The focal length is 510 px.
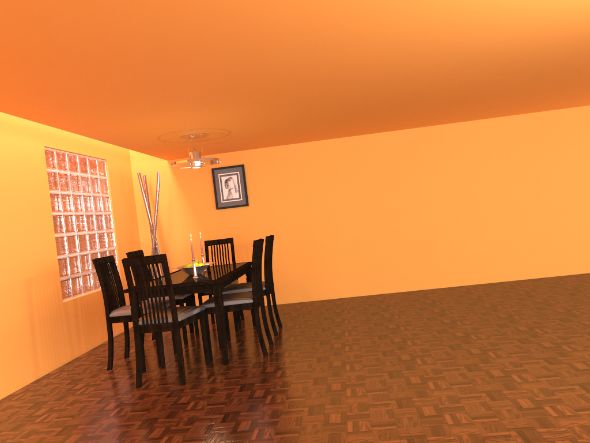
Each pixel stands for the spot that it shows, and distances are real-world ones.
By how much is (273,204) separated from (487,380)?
3.37 m

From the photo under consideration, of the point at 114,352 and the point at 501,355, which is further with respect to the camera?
the point at 114,352

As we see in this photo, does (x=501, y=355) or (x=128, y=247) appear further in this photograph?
(x=128, y=247)

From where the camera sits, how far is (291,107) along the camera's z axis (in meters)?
3.66

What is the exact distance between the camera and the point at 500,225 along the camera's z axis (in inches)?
211

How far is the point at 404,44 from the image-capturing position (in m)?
2.52

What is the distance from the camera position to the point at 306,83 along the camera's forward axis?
3.05 meters

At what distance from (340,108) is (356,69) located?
1.03 m

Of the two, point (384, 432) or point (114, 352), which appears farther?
point (114, 352)

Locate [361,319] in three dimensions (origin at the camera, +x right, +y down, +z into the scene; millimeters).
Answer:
(563, 831, 4323)

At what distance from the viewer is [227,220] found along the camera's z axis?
5616 mm

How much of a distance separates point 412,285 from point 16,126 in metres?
3.96

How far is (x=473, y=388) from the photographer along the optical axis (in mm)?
2490

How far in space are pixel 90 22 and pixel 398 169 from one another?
13.2ft

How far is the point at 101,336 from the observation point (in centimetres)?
460

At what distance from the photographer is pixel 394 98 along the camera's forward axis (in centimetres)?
380

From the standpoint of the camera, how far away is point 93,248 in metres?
4.67

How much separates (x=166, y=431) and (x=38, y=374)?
1.75 m

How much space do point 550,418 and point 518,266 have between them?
3.54 metres

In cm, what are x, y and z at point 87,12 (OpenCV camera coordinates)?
(-72, -72, 177)

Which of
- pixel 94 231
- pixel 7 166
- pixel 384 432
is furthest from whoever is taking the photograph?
pixel 94 231

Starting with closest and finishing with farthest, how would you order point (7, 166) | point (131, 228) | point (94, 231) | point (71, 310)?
1. point (7, 166)
2. point (71, 310)
3. point (94, 231)
4. point (131, 228)

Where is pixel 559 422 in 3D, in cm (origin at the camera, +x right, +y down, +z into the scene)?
(105, 80, 203)
